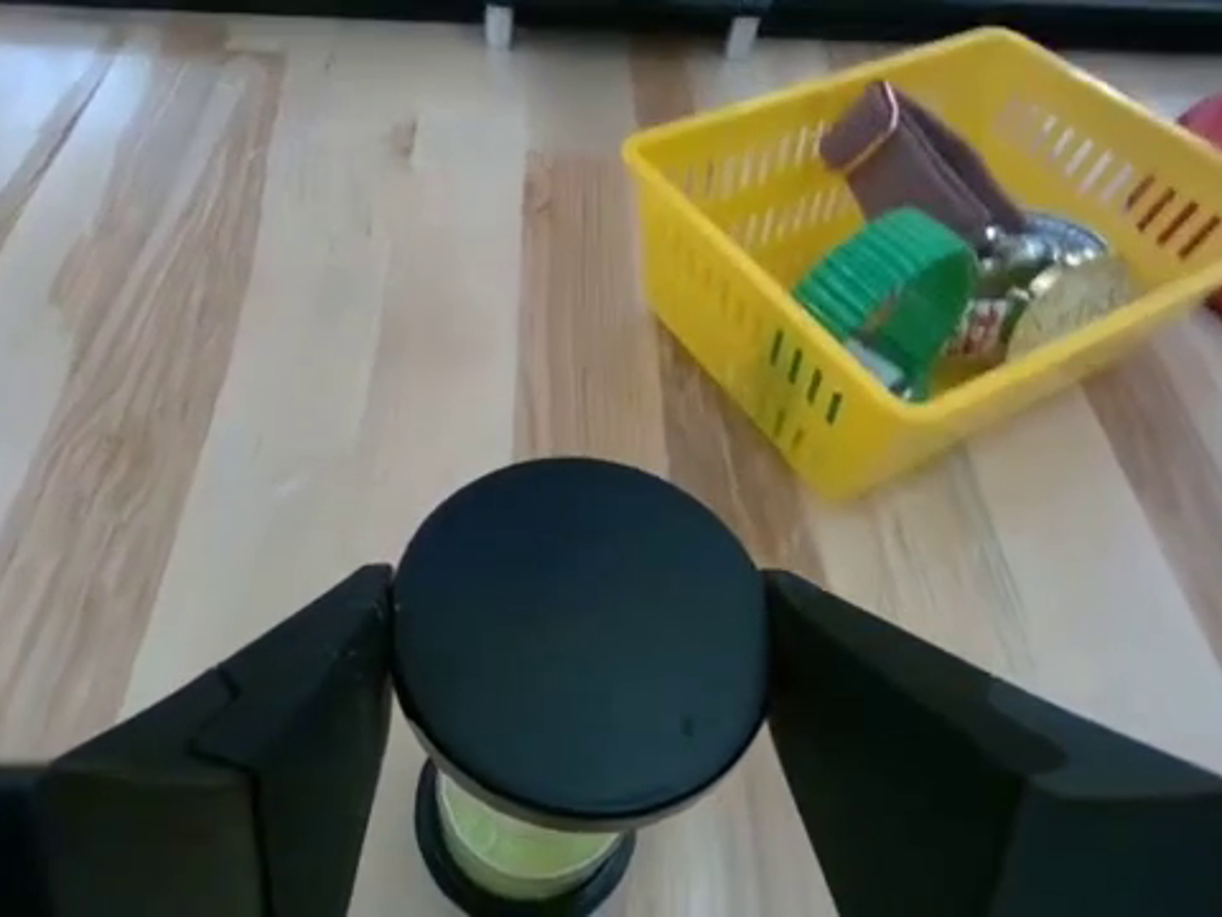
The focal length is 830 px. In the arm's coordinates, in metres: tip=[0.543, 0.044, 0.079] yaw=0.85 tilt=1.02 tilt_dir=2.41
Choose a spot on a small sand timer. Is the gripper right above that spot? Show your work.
Small sand timer: at (574, 668)
Where the gripper would land: (577, 602)
Offset right in the image: about -0.002 m
Offset up in the image: about -0.014 m
Image right, in the arm's axes = (cos(yaw), sin(yaw)) = (cos(0.85), sin(0.85)) = (0.660, 0.751)
Image up, in the arm's axes = (-sin(yaw), cos(yaw)) = (-0.751, 0.660)
Move = offset right * image right + offset up * image up = -0.002 * (0.660, 0.751) + (-0.014) * (-0.751, 0.660) = (0.009, -0.011) m
Goal = tip + move = (0.543, 0.044) + (0.009, -0.011) = (0.552, 0.033) m
Distance to move = sqrt(0.009^2 + (-0.011)^2) = 0.014 m
Lined up (within 0.02 m)? 0.014 < 0.02, so yes
